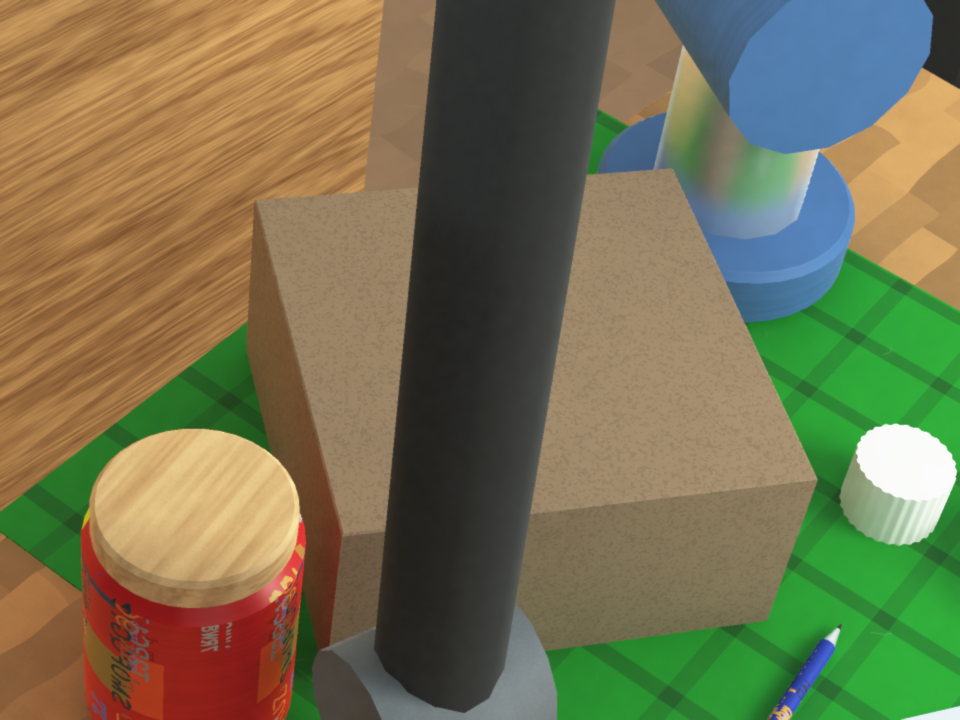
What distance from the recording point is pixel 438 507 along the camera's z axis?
0.642 m

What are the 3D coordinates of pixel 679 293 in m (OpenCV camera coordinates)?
(0.088, -0.029, 0.909)

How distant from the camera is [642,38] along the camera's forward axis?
2256 millimetres

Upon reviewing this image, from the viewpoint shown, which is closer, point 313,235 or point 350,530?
point 350,530

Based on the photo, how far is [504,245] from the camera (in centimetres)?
56.7

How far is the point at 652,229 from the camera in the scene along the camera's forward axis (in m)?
0.937

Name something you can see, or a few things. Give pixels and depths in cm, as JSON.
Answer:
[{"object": "jar", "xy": [191, 581], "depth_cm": 73.6}]

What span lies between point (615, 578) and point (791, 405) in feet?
0.618

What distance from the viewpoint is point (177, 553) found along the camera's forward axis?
74.4 centimetres

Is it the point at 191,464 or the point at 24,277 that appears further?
the point at 24,277

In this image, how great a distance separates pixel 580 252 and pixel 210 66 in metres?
0.560

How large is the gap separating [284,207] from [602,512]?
20.9 centimetres

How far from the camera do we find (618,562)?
85.0 cm

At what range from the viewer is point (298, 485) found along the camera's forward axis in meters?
0.878

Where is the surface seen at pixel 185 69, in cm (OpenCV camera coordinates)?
(-19.7, -19.5, 138.9)

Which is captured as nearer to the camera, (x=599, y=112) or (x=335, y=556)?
(x=335, y=556)

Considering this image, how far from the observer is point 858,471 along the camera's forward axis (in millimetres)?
942

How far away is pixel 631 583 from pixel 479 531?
0.746 feet
